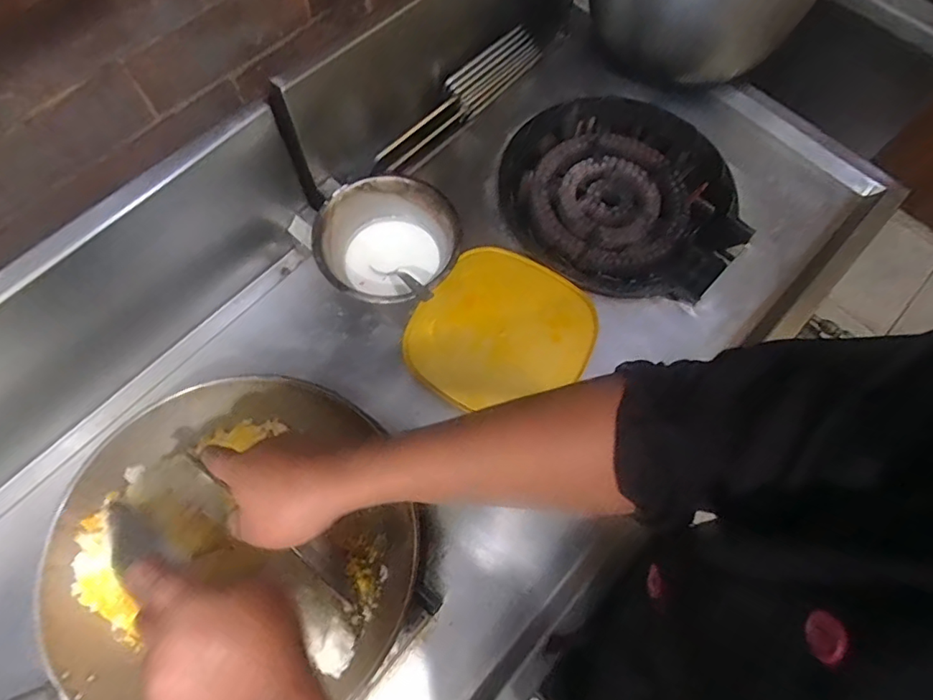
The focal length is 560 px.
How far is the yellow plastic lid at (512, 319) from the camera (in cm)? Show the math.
Opposite edges: (403, 333), (598, 333)
Real size ~ 24.3 cm
Apparent size = 598 - 403 = 195 px
Distance = focal length * real size / apparent size = 560 * 24.3 / 195 = 69.8 cm
